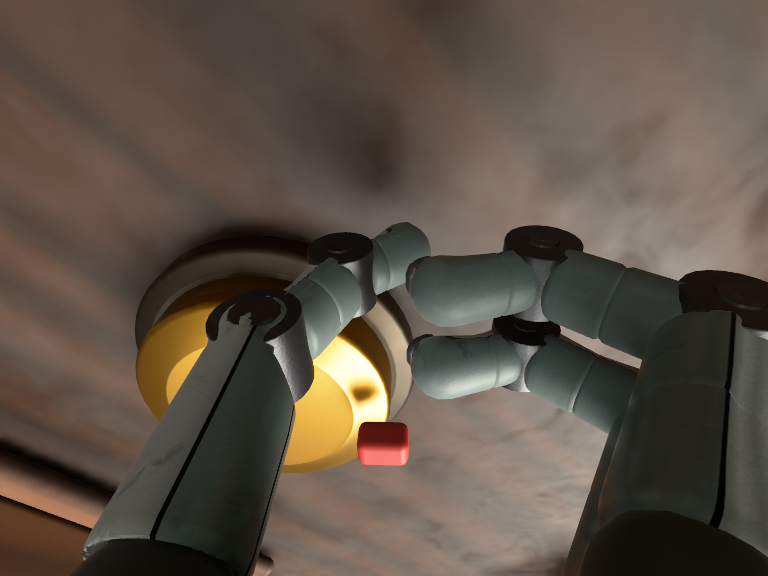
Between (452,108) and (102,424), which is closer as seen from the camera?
(452,108)

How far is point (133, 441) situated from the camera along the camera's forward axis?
0.23 m

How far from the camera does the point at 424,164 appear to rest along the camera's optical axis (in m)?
0.13

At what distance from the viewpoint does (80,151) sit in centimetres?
13.6

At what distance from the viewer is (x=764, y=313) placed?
63 mm

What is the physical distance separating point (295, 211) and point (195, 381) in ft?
0.29

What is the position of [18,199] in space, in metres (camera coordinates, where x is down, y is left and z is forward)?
(-0.032, 0.134, 0.148)

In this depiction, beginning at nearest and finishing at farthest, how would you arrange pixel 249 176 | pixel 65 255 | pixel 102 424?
pixel 249 176 < pixel 65 255 < pixel 102 424

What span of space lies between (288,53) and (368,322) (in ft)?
0.30

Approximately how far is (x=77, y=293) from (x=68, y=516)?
181 millimetres

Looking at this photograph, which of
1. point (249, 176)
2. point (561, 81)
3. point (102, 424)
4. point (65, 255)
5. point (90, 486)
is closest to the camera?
point (561, 81)

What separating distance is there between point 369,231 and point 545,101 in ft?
0.23

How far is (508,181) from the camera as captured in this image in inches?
5.32

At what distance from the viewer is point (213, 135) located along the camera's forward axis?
0.430 feet

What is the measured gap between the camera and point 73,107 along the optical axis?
0.13 m

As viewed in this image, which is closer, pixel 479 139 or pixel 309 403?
pixel 479 139

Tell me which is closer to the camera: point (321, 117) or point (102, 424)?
point (321, 117)

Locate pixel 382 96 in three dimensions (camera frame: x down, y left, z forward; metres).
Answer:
(-0.058, 0.000, 0.122)

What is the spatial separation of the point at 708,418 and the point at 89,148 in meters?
0.17

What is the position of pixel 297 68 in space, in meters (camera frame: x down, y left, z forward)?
(-0.065, 0.026, 0.119)

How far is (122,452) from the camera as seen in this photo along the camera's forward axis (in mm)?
239

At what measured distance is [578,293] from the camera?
3.06 inches

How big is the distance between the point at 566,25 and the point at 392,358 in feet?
0.40
